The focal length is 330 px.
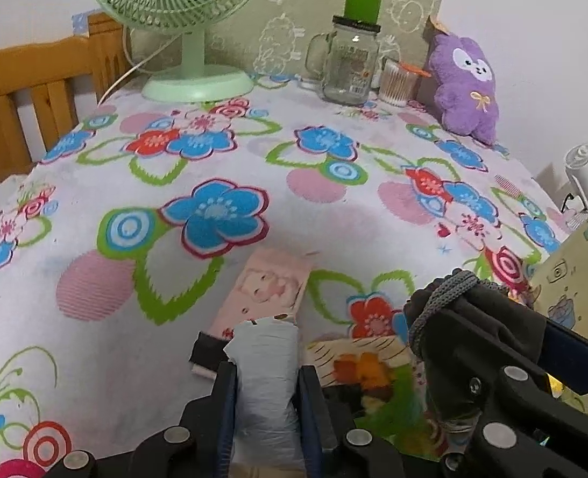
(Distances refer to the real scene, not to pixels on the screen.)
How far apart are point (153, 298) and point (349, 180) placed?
0.680ft

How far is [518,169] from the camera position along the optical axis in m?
0.469

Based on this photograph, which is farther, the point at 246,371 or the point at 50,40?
the point at 50,40

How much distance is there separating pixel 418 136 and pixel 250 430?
0.451 meters

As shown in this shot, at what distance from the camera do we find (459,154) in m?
0.434

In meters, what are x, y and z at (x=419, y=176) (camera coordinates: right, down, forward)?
(0.139, -0.071, 0.345)

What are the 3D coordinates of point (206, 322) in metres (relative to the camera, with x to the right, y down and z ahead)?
(-0.049, 0.046, 0.176)

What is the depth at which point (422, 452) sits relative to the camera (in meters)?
0.132

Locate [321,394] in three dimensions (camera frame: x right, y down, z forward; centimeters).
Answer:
(0.9, 4.8, 9.5)

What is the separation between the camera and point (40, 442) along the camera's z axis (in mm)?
104

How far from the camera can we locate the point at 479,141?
20.17 inches

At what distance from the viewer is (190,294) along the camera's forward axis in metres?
0.188

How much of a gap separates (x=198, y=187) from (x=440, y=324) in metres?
0.222

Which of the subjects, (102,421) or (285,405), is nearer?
(285,405)

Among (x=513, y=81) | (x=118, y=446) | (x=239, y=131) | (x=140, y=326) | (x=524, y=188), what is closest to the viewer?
(x=118, y=446)

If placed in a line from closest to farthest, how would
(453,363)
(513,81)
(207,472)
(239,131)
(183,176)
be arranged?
(207,472)
(453,363)
(183,176)
(239,131)
(513,81)

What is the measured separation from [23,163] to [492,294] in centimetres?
88.9

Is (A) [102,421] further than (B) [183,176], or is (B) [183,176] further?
(B) [183,176]

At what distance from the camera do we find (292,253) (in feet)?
0.737

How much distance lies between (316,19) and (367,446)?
0.632m

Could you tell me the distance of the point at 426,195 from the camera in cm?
31.6

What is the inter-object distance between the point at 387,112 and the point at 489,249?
0.310 metres

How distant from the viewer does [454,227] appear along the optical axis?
11.23 inches
